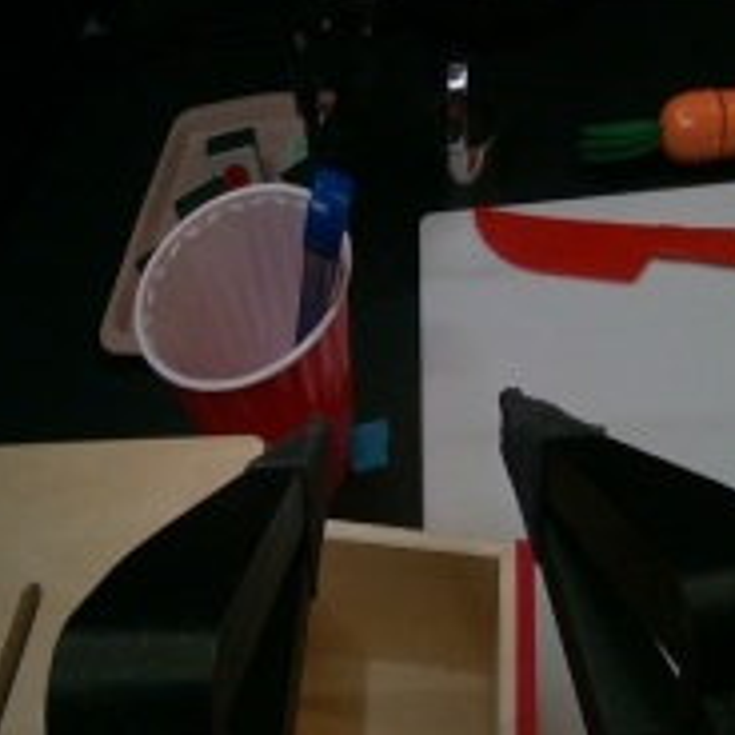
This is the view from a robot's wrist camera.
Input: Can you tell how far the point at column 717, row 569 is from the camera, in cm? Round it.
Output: 7 cm
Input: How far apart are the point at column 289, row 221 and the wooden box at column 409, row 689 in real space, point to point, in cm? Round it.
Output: 17 cm
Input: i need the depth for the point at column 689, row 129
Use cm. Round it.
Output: 39 cm
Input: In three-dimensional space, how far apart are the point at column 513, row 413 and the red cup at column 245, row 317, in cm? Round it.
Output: 22 cm
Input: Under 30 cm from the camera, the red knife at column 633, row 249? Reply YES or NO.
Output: NO
